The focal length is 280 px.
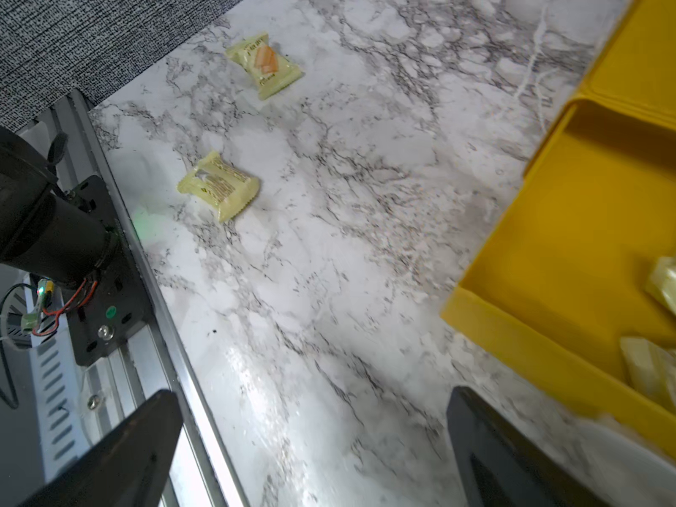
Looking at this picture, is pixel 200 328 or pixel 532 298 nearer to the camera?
pixel 532 298

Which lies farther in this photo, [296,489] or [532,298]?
[532,298]

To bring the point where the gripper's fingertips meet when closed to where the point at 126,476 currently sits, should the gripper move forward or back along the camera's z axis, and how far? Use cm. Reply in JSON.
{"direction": "back", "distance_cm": 2.6}

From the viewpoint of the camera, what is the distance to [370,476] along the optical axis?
177 mm

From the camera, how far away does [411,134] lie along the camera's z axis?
0.901 ft

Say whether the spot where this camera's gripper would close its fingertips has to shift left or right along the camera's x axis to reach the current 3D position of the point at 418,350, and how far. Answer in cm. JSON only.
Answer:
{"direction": "right", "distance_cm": 6.2}

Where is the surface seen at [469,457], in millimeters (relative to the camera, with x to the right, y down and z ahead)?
(37, 55, 88)

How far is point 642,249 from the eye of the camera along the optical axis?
8.05 inches

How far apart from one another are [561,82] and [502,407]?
0.268 m

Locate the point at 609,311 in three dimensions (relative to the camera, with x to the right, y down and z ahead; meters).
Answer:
(0.168, 0.033, 0.195)

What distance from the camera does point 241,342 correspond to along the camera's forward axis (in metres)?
0.220

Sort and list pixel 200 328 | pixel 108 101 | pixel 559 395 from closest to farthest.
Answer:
pixel 559 395, pixel 200 328, pixel 108 101

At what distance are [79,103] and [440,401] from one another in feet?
1.910

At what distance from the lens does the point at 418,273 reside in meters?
0.222

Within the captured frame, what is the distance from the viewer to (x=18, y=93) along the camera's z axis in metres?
0.370

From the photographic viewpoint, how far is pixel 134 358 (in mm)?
226

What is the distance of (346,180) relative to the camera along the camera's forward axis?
265mm

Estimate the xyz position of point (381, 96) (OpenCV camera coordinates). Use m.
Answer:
(0.044, -0.154, 0.300)

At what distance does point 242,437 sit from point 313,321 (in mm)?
88

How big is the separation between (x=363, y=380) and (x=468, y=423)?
11.6cm

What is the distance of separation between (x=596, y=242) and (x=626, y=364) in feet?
0.238

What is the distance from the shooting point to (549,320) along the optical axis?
19.6 centimetres

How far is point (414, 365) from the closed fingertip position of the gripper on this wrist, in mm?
119

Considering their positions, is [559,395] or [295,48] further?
[295,48]

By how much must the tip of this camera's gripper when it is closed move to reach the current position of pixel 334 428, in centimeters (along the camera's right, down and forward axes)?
(0.5, 5.8, 9.3)

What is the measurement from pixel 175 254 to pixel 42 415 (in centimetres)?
16.0

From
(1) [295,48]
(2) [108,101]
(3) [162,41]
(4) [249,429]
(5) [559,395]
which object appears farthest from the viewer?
(3) [162,41]
